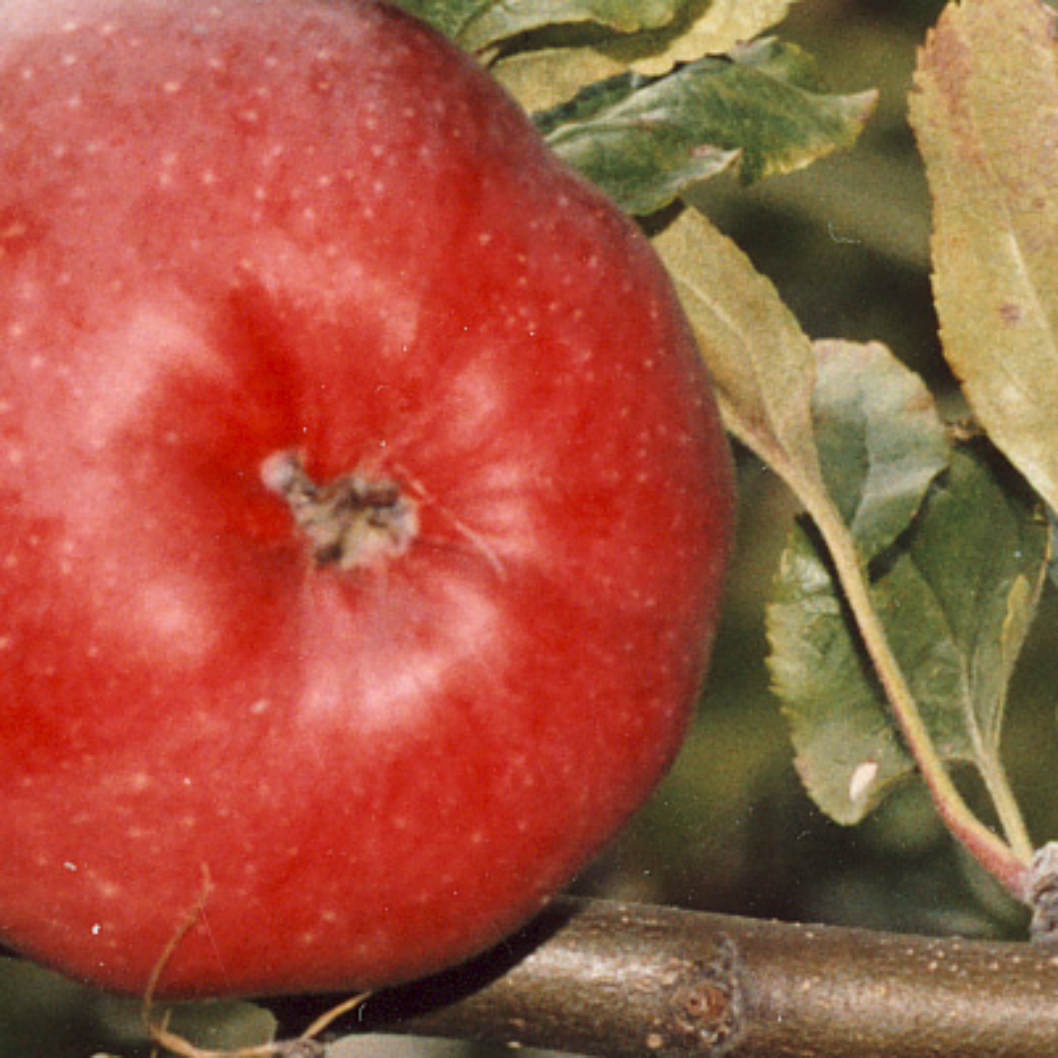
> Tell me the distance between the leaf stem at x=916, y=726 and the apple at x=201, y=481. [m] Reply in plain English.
About 0.072 m apart.
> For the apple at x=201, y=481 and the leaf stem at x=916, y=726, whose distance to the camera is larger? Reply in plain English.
The leaf stem sits farther back.
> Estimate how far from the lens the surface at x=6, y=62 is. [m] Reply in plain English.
Around 0.253 m.
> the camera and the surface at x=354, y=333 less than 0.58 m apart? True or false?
True.
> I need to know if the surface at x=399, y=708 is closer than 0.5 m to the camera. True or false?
True.
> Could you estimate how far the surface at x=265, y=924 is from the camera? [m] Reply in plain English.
The camera is 0.248 m from the surface at x=265, y=924.
